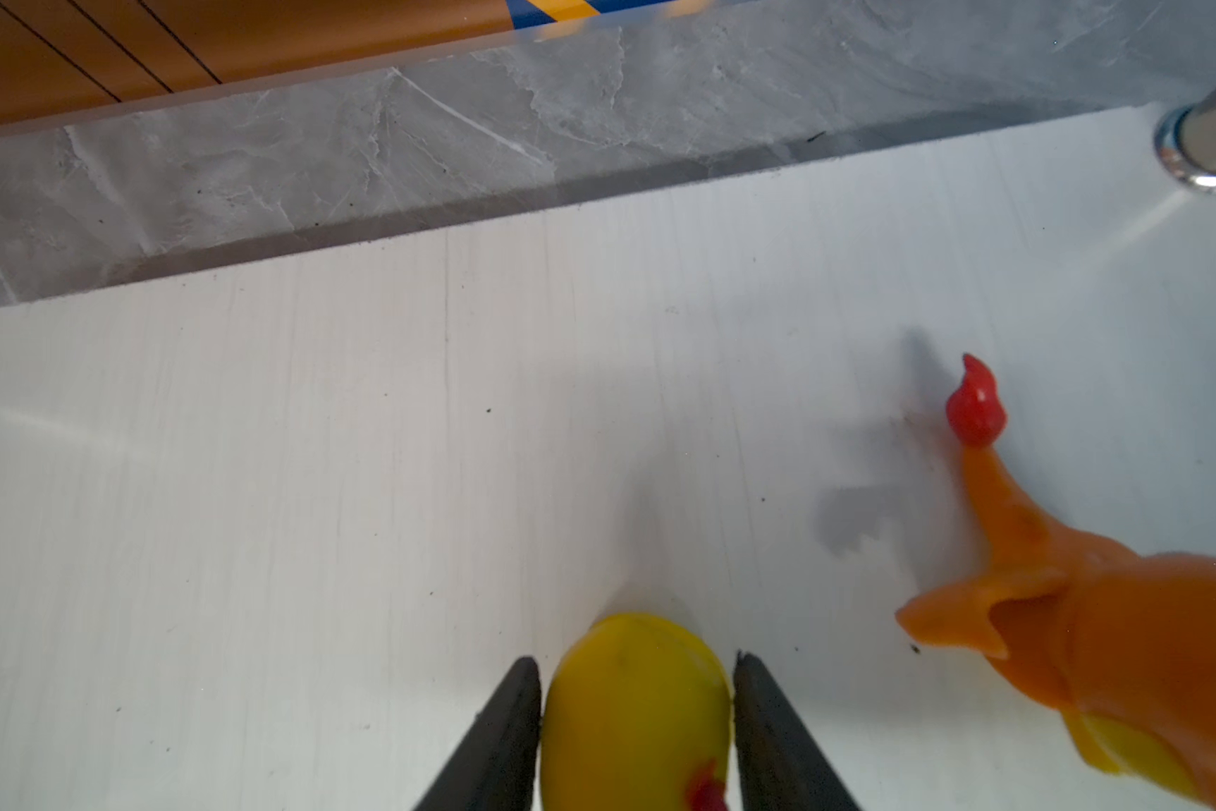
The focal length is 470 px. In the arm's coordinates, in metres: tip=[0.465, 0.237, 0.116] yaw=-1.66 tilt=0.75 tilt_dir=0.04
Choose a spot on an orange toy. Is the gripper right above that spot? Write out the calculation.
Orange toy: pixel (1147, 661)
Where the gripper would land: (630, 680)
Offset right in the picture ≈ 0.087 m
Offset up in the picture ≈ 0.006 m
Picture right, in the arm's axes = (cos(yaw), sin(yaw)) = (cos(-1.66), sin(-1.66)) = (-0.089, -0.996)
Picture up, in the arm's axes = (-sin(yaw), cos(yaw)) = (0.996, -0.089)
Move = offset right × picture right + offset up × picture up = 0.087 × (-0.089, -0.996) + 0.006 × (0.996, -0.089) = (-0.002, -0.087) m
Target = tip + move = (0.465, 0.237) + (-0.002, -0.087) = (0.463, 0.150) m
Distance to move = √((-0.002)² + (-0.087)²) = 0.087 m
Lined up (within 0.02 m)? 0.087 ≥ 0.02, so no
